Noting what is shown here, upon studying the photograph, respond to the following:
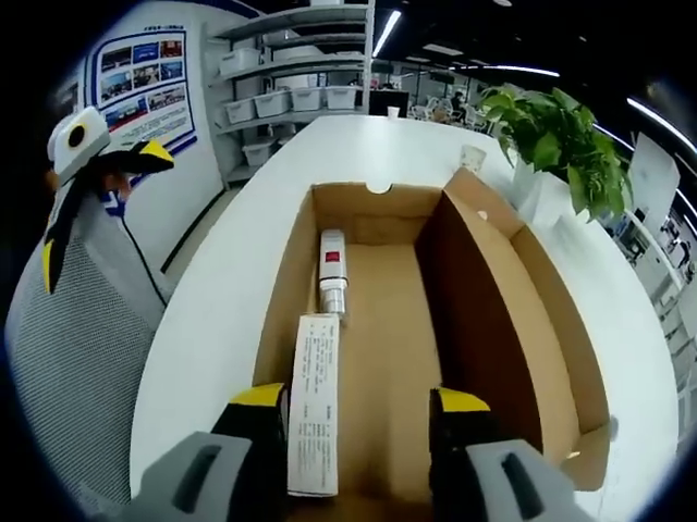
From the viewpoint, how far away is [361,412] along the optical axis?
16.5cm

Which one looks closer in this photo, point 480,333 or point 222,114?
point 480,333

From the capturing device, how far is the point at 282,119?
5.145 ft

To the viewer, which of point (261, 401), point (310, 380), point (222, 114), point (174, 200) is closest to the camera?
point (261, 401)

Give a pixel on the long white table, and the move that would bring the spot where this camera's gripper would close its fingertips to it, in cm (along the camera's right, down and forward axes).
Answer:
(218, 283), offset (-19.0, -5.4, 12.4)

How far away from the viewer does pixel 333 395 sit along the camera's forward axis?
0.114 meters

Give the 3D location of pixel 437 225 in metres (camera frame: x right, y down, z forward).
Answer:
(0.092, -0.066, 0.255)

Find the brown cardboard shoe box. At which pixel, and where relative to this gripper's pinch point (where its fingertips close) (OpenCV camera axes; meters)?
[496,314], offset (0.087, -0.032, 0.016)

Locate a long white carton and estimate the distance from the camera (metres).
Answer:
[314,401], 0.110 metres

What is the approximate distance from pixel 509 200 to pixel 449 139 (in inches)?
22.75

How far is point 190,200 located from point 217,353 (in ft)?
6.522

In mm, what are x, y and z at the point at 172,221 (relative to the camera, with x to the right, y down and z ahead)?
(-1460, -475, 1310)

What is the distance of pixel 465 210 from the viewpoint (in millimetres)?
229

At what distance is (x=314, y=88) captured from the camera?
1456 mm

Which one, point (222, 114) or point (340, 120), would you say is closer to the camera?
point (340, 120)

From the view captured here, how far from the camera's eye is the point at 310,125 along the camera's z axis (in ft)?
2.952

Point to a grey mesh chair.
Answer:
[76, 358]

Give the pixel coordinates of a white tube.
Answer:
(332, 270)

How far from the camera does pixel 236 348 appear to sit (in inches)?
7.82

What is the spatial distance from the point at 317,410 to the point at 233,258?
9.94 inches

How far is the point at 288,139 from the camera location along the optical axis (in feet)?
6.282

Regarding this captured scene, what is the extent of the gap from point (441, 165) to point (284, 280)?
22.48 inches
